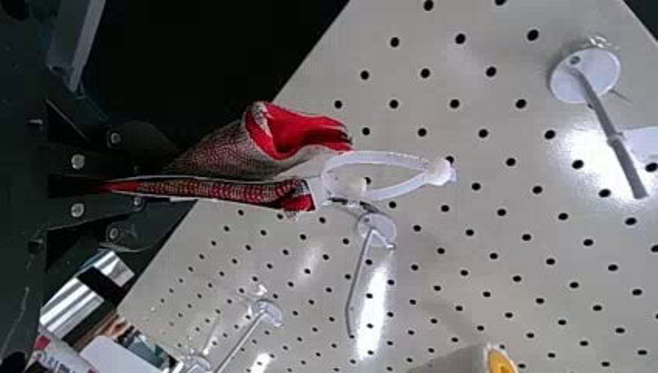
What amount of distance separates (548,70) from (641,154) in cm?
8.3

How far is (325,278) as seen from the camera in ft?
1.11

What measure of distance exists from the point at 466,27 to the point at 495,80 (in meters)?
0.04

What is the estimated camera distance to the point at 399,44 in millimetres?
226

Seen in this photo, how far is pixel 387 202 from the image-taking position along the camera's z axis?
281 millimetres

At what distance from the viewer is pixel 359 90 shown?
9.72 inches

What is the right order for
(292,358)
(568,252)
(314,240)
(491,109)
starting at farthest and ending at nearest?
(292,358) > (314,240) > (568,252) > (491,109)

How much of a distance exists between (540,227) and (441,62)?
14.6 cm

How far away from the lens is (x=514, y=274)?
27.7 cm

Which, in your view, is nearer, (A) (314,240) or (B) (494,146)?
(B) (494,146)

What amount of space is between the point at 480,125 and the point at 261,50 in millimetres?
177

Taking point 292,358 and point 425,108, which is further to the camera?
point 292,358

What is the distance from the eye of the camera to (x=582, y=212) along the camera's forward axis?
241 millimetres

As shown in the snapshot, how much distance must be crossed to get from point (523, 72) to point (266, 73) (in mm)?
189

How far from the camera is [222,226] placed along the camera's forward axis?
13.57 inches

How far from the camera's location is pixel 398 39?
0.748 feet

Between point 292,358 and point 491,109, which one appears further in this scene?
point 292,358

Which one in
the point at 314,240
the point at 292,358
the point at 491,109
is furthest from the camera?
the point at 292,358

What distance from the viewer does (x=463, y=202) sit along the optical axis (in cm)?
26.2

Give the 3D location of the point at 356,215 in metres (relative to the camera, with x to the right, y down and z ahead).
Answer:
(0.023, 0.026, 0.295)

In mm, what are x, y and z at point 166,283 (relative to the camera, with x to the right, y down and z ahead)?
(-202, 122, 415)

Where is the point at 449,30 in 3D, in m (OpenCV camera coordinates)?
(0.077, -0.100, 0.215)

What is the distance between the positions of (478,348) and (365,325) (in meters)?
0.16
